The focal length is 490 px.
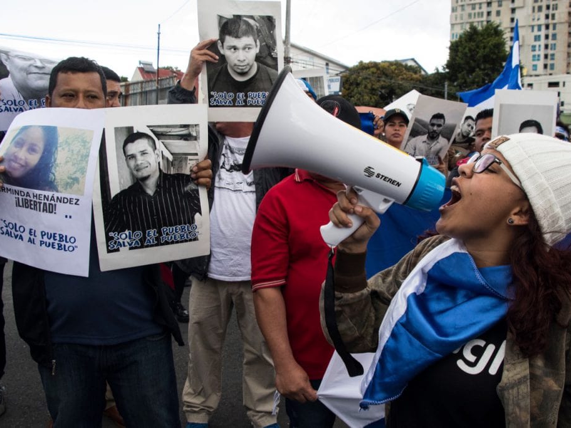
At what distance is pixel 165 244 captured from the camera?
1.87 m

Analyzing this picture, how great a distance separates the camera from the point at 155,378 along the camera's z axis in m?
1.91

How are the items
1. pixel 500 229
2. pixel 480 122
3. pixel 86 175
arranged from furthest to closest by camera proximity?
pixel 480 122
pixel 86 175
pixel 500 229

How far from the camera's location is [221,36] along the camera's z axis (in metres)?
2.29

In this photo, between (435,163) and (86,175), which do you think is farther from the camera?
(435,163)

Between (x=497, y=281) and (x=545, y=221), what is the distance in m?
0.20

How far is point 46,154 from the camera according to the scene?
1805 millimetres

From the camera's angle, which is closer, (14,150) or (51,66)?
(14,150)

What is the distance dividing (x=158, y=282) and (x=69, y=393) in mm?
500

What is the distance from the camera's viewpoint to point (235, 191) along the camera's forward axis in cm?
294

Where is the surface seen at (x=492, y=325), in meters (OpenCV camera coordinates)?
(0.55, 0.30, 1.31)

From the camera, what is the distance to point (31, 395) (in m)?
3.45

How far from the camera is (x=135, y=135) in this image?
181 cm

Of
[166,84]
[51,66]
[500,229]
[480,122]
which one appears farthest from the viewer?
[166,84]

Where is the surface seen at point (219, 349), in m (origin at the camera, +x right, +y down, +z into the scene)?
(-0.40, 0.83, 3.05)

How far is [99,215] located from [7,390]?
247 cm

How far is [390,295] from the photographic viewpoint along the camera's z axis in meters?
1.68

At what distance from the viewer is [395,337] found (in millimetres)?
1391

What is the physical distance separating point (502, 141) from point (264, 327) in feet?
3.62

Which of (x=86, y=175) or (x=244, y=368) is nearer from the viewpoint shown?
(x=86, y=175)

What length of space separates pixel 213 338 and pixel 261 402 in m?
0.47

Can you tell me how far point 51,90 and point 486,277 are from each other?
5.80 feet

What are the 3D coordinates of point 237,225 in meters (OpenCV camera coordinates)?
(-0.28, 0.07, 2.91)
